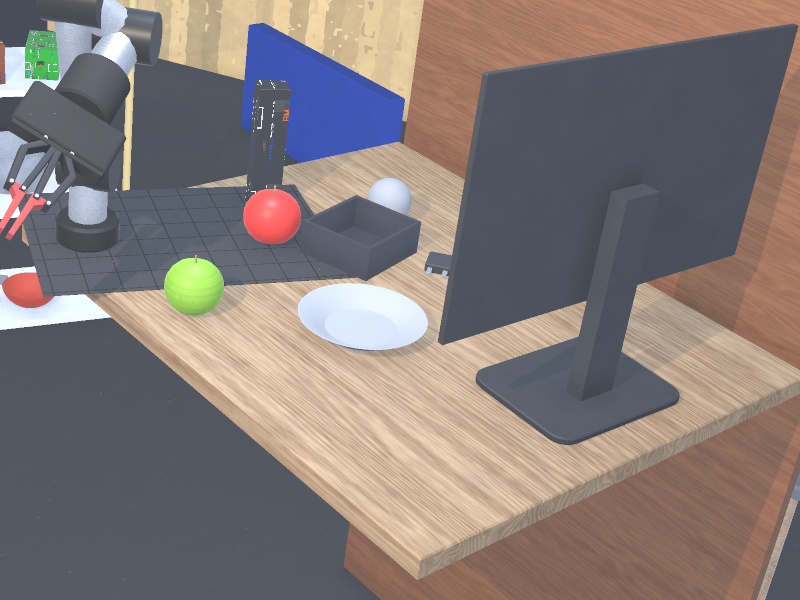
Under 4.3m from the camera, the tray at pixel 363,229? yep
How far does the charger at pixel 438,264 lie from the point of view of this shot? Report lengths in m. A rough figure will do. 1.9
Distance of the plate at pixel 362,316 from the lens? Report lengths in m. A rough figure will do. 1.8
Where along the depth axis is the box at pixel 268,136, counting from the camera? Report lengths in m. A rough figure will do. 2.0
